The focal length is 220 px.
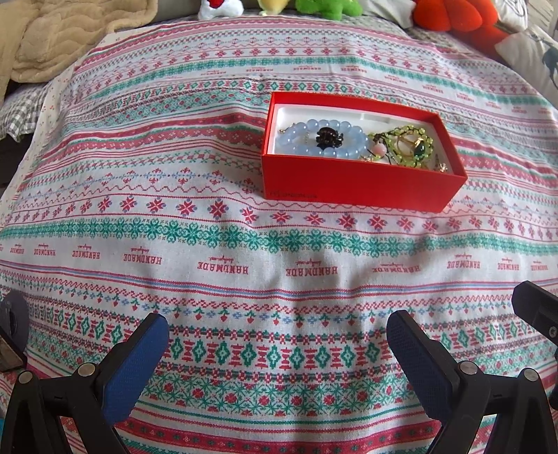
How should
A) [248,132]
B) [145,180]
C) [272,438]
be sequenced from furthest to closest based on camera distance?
[248,132], [145,180], [272,438]

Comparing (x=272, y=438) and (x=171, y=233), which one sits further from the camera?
(x=171, y=233)

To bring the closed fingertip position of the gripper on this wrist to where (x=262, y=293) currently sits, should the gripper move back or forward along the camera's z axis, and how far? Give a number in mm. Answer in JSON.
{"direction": "forward", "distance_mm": 60}

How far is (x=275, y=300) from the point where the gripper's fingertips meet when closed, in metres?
0.056

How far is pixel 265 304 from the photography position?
0.184m

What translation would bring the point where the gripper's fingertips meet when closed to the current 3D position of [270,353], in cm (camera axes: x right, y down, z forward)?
(-0.6, 4.7, 3.3)

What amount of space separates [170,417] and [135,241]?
14.5 centimetres

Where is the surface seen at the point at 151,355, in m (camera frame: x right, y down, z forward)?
(-0.053, 0.050, 0.088)

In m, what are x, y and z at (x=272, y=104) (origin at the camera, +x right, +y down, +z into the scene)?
(-0.006, -0.123, 0.221)

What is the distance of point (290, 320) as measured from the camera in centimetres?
18.0

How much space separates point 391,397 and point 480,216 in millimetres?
204

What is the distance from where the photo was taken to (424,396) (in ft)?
0.220

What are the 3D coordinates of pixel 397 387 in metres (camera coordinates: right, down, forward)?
(0.084, 0.109, 0.144)

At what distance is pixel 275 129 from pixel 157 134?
147 mm

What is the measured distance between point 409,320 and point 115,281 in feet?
0.715

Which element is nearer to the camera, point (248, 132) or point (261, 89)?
point (248, 132)

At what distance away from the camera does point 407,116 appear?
22.3cm

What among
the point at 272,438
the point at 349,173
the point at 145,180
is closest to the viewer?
the point at 272,438

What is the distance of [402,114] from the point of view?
0.223m

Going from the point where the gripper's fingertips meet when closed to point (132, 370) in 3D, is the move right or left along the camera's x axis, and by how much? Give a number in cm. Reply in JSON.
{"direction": "left", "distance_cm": 5.3}

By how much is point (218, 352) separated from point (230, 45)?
446mm

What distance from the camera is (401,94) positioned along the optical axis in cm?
30.6

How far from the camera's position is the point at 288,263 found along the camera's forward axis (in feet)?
0.670

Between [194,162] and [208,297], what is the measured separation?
0.420 feet

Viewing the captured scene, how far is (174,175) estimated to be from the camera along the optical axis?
222mm

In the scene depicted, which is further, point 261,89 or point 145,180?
point 261,89

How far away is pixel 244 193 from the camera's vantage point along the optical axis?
22.7cm
